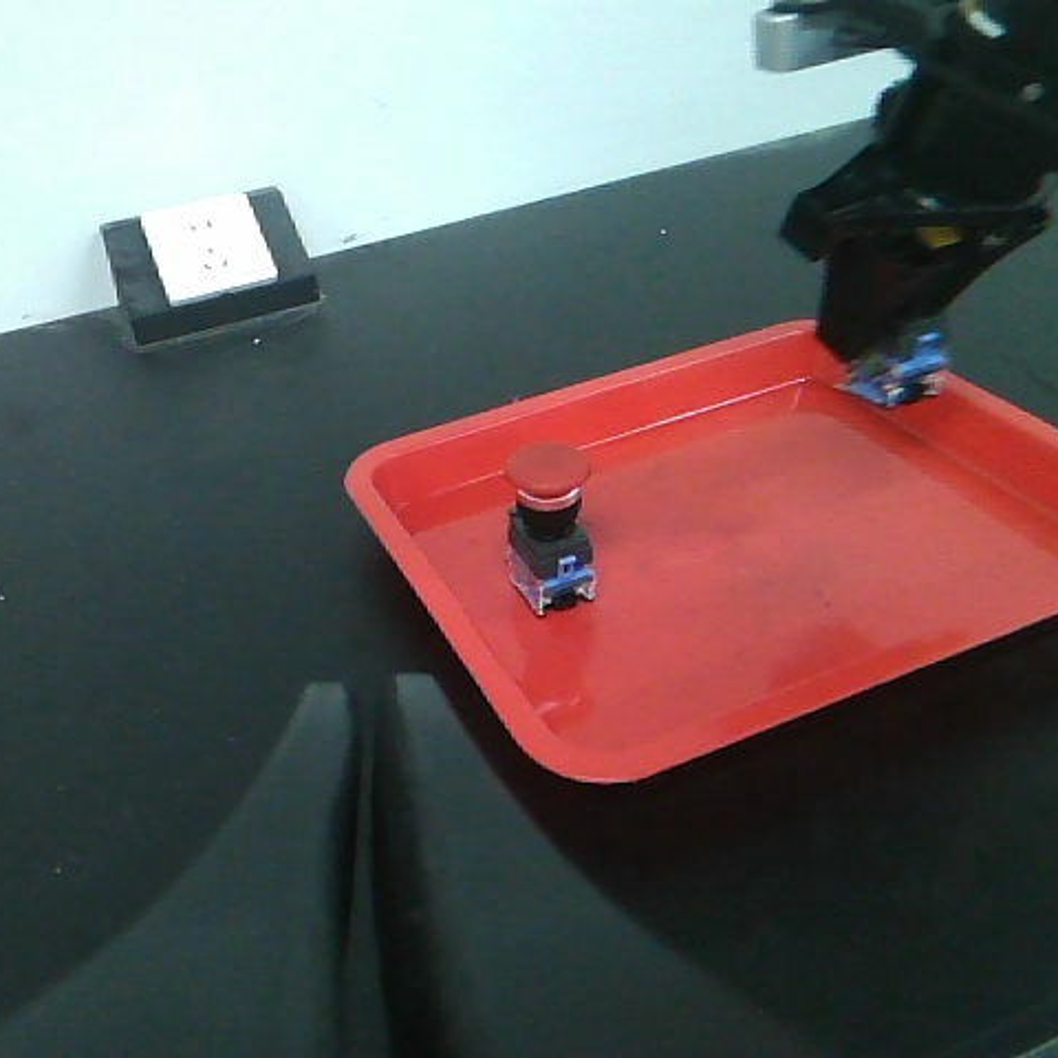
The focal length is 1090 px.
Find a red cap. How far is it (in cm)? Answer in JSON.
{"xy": [547, 472], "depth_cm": 48.3}
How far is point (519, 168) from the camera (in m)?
0.960
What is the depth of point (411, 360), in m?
0.756
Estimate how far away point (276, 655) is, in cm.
52.0
